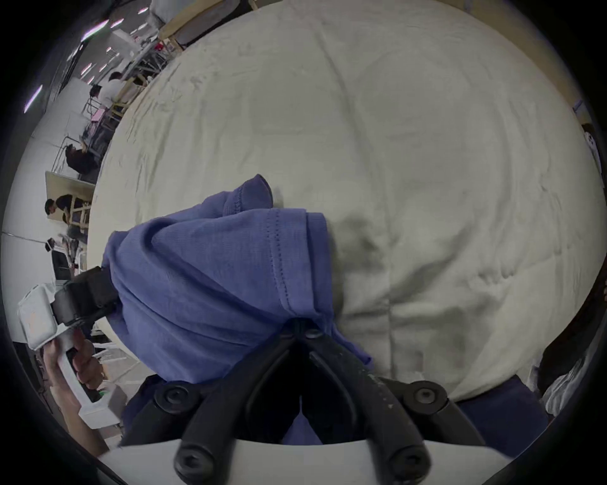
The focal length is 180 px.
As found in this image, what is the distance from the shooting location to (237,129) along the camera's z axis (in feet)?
0.422

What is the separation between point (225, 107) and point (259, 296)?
0.607ft

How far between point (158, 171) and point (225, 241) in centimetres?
19.5

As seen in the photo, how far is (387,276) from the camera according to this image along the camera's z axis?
8.7 cm

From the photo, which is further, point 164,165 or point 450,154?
point 164,165

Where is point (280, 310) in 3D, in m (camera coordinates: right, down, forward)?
(-0.012, 0.033, 0.084)

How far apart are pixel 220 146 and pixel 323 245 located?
12.9cm

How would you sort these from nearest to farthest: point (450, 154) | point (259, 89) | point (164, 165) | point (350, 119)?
1. point (450, 154)
2. point (350, 119)
3. point (259, 89)
4. point (164, 165)

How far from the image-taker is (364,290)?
90 millimetres

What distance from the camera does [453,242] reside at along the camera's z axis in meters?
0.076

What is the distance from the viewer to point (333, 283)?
96 mm

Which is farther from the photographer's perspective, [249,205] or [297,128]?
[297,128]

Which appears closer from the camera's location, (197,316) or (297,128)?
(197,316)

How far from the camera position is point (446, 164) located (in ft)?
0.259

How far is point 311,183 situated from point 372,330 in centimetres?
9.1

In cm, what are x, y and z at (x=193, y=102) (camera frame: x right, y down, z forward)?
(-15.2, -19.5, 16.6)

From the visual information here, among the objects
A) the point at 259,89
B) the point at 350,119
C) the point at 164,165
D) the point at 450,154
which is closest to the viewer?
the point at 450,154

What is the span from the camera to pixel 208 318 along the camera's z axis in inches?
3.41

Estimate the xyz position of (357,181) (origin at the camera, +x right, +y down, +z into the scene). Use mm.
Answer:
(31, -35, 96)

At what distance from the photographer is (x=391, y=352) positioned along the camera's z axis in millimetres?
81

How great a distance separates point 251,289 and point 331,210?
0.197 ft

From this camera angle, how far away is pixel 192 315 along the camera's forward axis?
8.7 centimetres

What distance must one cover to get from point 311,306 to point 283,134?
115 mm
